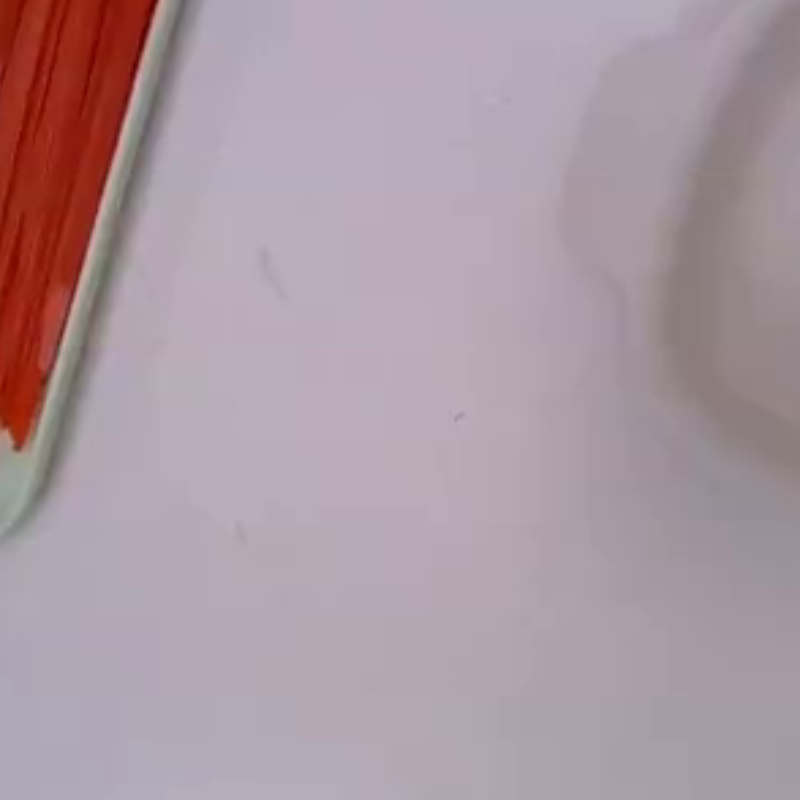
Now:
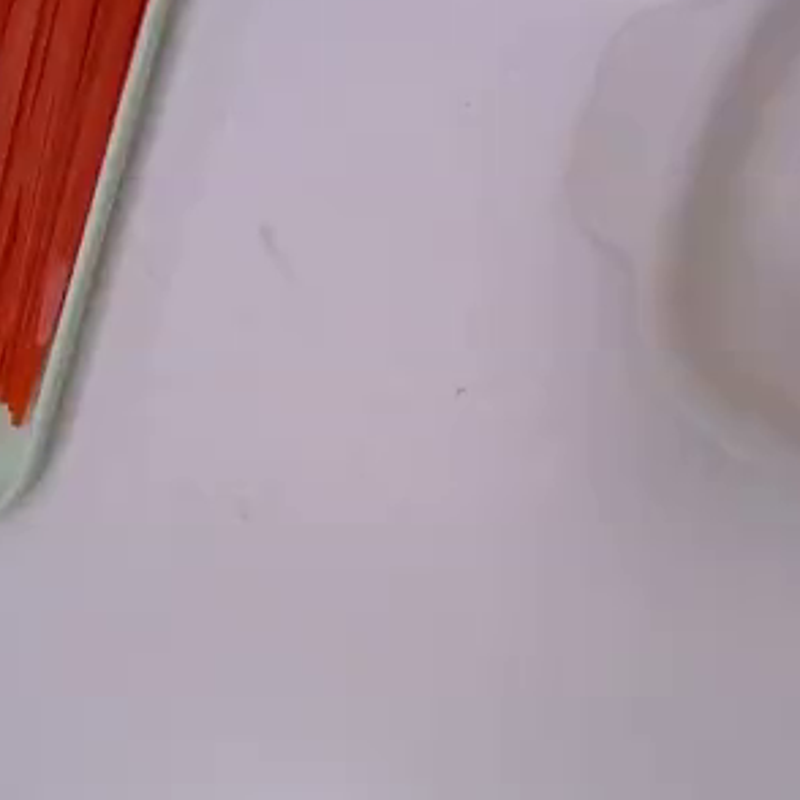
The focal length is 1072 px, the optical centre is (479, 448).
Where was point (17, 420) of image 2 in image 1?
[18, 444]
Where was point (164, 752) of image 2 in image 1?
[164, 776]
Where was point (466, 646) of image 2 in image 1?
[465, 669]
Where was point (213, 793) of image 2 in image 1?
out of view
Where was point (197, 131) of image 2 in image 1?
[197, 159]
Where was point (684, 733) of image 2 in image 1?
[682, 756]
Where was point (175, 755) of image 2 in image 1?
[175, 778]
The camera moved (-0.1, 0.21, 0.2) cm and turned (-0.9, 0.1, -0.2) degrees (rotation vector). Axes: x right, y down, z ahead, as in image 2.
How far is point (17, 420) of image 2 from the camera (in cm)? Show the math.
Match in image 1: (18, 444)
Lens distortion: small
Without the rotation = (18, 444) rotated by (0.9, -0.1, 0.2) degrees = (16, 426)
Shift in y = 426 − 420 = 6 px, too small to triangulate
Depth by eye ≈ 34.2 cm
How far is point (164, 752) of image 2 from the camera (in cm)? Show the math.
Match in image 1: (164, 776)
Lens distortion: small
Without the rotation = (164, 776) rotated by (0.9, -0.1, 0.2) degrees = (162, 757)
Shift in y = 757 − 752 = 5 px, too small to triangulate
Depth by eye ≈ 34.8 cm
